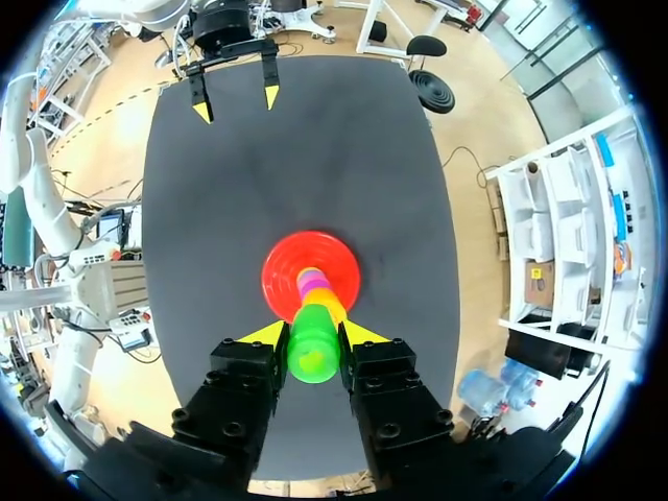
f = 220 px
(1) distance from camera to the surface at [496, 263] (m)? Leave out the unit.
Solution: 1.190
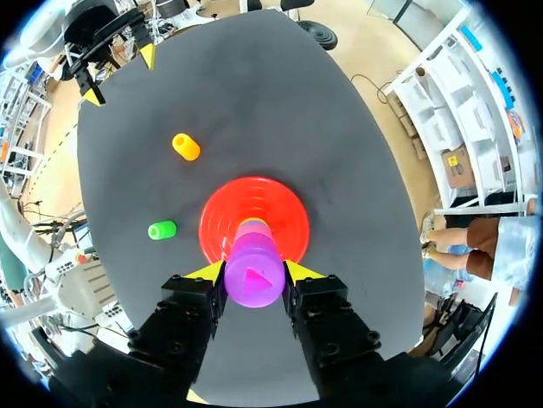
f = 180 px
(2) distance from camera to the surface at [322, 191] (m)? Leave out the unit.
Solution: 0.293
